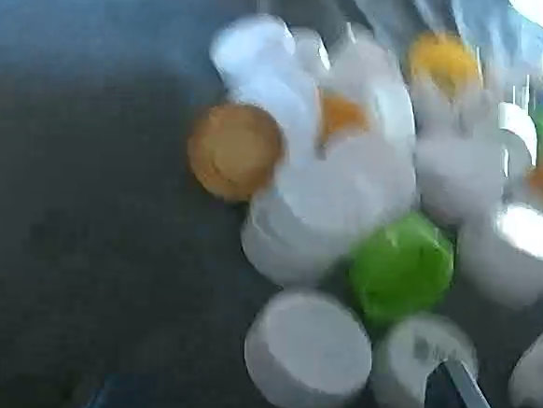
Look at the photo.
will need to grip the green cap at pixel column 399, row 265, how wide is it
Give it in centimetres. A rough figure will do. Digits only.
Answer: 3
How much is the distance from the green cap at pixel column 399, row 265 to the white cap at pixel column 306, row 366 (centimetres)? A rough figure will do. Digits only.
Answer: 4
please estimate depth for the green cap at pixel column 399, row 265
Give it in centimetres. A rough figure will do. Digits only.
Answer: 16
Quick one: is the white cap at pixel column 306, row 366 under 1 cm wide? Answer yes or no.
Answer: No
